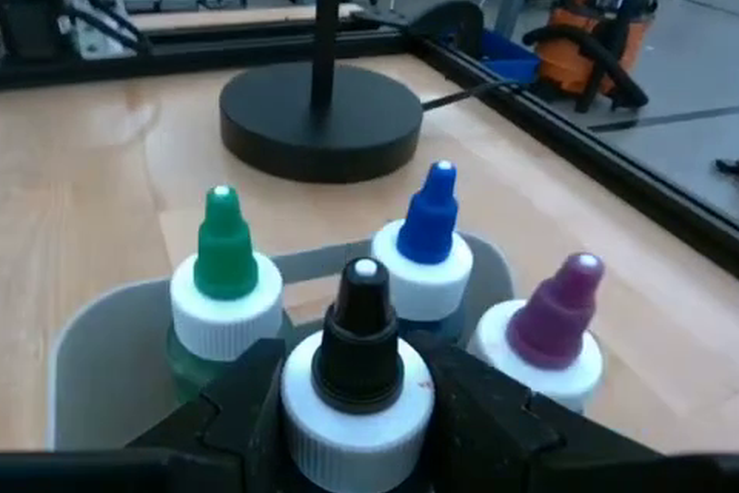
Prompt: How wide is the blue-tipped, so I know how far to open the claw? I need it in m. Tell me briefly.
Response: I'd put it at 0.011 m.

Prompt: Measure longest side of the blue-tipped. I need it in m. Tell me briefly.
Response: Looks like 0.025 m.

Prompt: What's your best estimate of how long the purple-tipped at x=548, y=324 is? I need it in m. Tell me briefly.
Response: close to 0.025 m

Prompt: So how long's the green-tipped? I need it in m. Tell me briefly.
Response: I'd put the green-tipped at 0.024 m.

